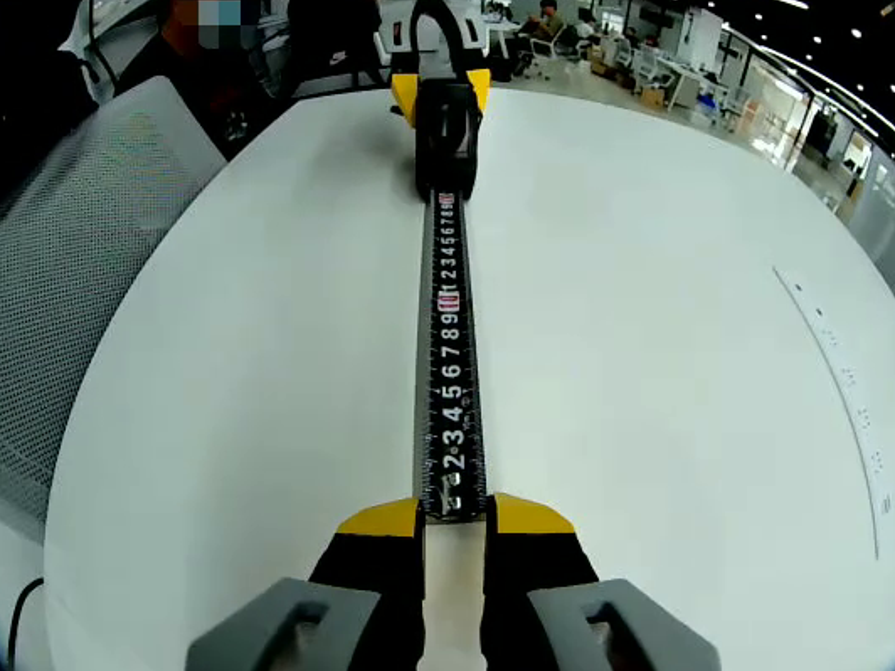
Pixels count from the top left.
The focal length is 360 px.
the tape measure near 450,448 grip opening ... 23 mm
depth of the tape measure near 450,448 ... 129 mm
